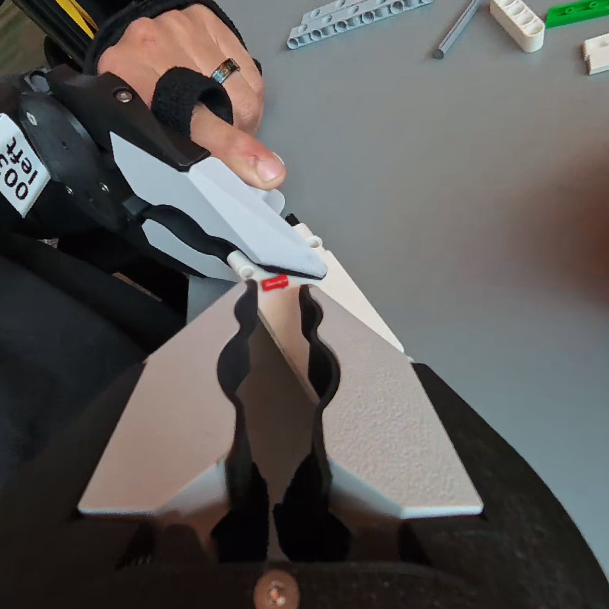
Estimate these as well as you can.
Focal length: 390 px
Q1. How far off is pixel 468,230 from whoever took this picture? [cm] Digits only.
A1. 16.4

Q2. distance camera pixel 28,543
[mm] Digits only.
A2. 54

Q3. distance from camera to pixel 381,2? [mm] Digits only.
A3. 225

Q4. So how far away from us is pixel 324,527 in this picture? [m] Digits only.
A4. 0.142

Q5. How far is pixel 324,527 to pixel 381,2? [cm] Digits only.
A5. 26.4

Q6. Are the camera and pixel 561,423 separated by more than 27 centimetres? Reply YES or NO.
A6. NO

